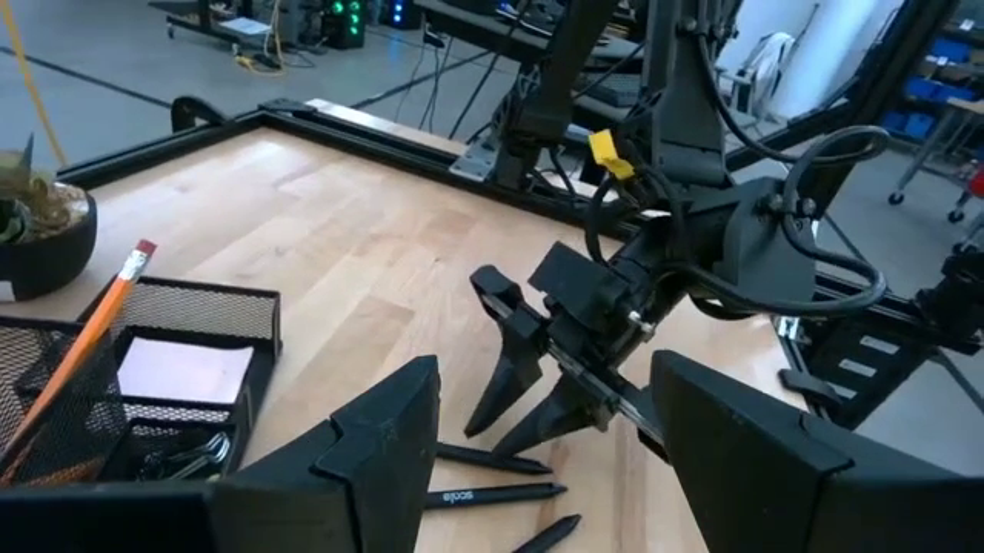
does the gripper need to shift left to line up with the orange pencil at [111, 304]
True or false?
True
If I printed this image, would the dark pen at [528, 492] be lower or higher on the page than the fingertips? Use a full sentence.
In the image, the dark pen at [528, 492] appears lower than the fingertips.
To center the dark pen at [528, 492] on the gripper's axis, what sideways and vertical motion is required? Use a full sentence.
The sideways and vertical offset from the gripper's axis to the dark pen at [528, 492] is 1.0cm right and 17.9cm down.
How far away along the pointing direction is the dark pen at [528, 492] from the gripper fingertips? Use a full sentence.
The gripper's remaining advance to be level with the dark pen at [528, 492] is 15.5cm.
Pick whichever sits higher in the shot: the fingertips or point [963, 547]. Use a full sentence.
In the shot, the fingertips appear higher than point [963, 547].
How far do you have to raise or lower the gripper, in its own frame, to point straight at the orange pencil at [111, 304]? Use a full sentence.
For the arm to point straight at the orange pencil at [111, 304], its up/down shift in the end effector's frame is 3.0cm down.
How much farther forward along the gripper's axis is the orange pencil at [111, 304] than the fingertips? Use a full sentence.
The approach-axis offset between the TCP and the orange pencil at [111, 304] is 10.7cm.
